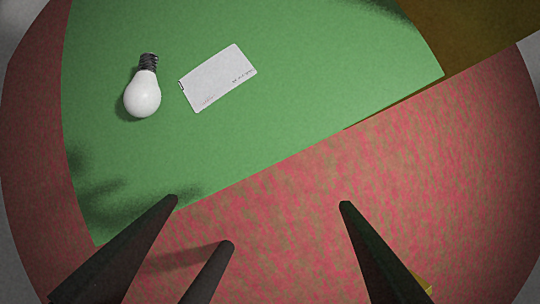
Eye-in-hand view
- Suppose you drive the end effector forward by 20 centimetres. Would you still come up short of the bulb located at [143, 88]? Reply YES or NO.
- NO.
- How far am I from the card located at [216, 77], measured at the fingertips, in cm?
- 17.0 centimetres.
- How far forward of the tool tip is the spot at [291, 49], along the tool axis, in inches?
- 6.1 inches.
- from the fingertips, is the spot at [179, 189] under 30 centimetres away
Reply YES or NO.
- YES.
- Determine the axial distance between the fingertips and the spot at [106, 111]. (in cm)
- 12.8 centimetres.
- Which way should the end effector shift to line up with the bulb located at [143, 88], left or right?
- Left.
